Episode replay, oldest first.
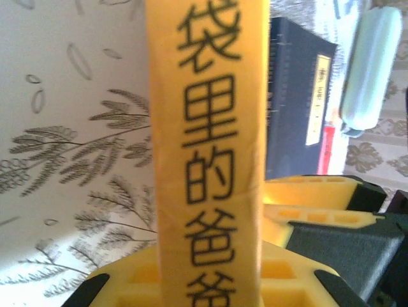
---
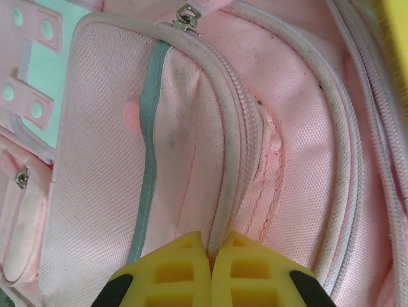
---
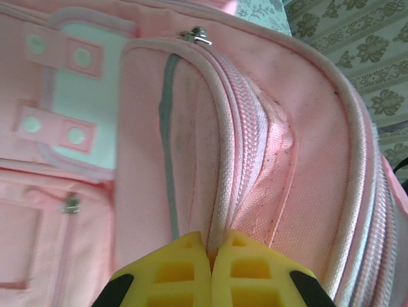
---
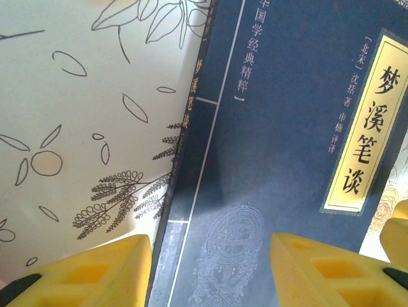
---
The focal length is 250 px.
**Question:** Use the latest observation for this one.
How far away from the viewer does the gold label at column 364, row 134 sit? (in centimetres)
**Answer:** Around 13.1 centimetres.

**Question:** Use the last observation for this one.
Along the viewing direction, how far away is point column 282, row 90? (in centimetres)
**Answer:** I'd say 10.5 centimetres.

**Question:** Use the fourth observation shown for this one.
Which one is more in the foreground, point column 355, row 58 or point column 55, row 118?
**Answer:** Point column 55, row 118 is the nearer one.

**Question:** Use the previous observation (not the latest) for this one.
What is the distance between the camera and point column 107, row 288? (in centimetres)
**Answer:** Its depth is about 5.9 centimetres.

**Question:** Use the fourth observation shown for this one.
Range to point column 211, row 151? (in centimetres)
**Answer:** I'd estimate 9.9 centimetres.

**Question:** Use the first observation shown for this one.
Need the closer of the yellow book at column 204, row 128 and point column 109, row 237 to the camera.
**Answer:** The yellow book at column 204, row 128, it seems.

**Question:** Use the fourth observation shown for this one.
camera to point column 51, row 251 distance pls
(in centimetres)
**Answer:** The camera is 9.2 centimetres from point column 51, row 251.

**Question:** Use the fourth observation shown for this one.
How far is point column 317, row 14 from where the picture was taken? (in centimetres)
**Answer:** Close to 10.4 centimetres.

